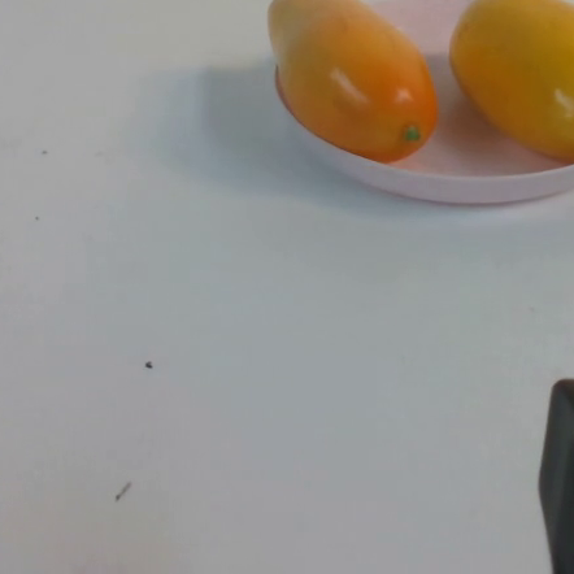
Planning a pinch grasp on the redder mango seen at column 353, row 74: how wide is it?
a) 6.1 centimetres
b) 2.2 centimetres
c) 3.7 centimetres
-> a)
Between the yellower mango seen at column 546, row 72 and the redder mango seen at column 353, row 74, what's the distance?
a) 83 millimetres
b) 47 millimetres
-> a)
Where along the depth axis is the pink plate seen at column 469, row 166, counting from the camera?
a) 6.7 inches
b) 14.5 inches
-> b)
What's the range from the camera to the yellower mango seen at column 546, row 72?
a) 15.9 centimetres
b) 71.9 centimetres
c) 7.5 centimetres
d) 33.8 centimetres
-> d)
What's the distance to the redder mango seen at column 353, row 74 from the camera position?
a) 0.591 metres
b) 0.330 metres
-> b)
